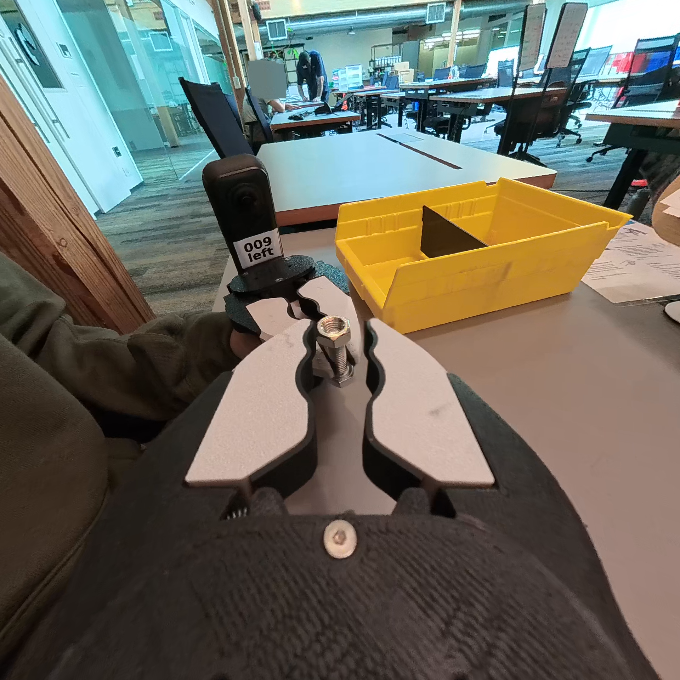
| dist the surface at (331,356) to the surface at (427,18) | 7.53 m |
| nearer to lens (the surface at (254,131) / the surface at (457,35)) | the surface at (254,131) |
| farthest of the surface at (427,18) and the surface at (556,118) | the surface at (427,18) |
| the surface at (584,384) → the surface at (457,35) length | 7.34 m |
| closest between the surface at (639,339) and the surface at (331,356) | the surface at (331,356) |
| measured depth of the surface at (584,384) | 0.28 m |
